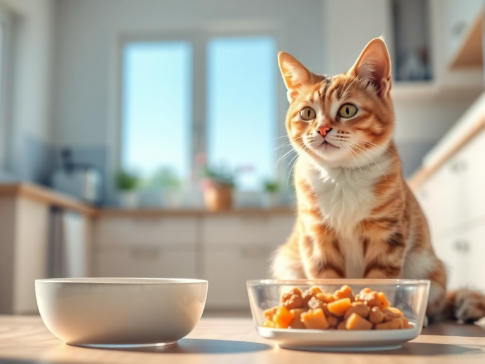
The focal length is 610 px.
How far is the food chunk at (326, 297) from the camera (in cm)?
59.4
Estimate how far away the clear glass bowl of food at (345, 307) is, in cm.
58.9
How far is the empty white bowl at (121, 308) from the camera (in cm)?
60.4
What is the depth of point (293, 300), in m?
0.60
